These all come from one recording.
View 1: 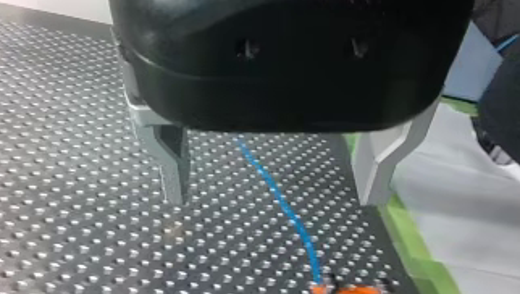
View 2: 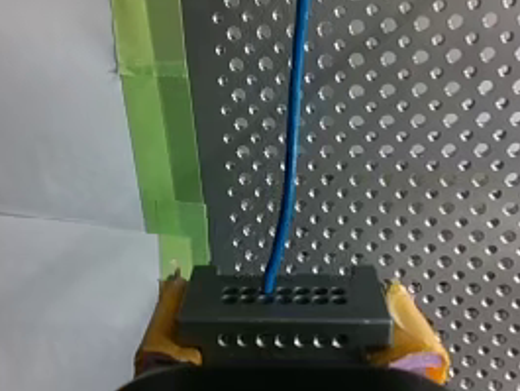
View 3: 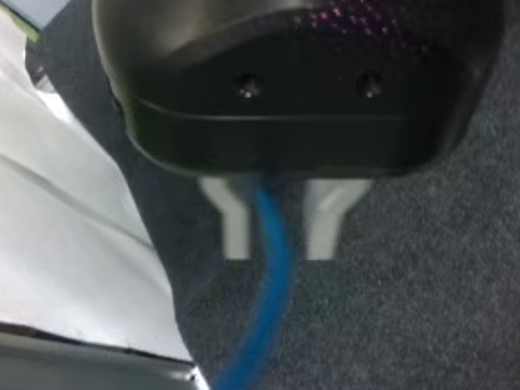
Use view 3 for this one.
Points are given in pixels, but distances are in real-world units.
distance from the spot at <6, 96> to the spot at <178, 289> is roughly 289mm
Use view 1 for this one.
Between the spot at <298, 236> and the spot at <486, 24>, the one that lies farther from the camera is the spot at <486, 24>.
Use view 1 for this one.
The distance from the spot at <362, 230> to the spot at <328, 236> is 49mm.
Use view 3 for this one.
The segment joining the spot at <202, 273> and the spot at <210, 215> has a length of 75mm.
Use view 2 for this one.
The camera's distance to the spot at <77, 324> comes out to 510mm.
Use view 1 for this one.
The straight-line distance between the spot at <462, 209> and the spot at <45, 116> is 520mm.
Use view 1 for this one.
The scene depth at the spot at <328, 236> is 503mm.
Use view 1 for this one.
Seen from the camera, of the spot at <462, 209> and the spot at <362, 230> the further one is the spot at <462, 209>.
